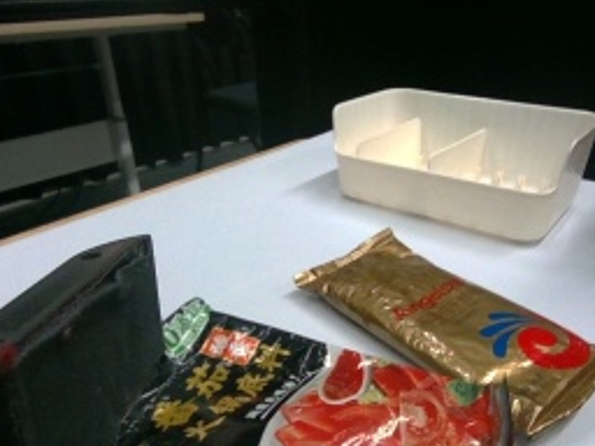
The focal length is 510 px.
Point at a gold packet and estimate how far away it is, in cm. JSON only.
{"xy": [452, 326], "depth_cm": 30.3}
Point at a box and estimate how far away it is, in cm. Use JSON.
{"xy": [468, 161], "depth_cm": 53.2}
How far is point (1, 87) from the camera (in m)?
1.651
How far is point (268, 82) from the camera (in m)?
1.657
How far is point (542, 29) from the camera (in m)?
1.060
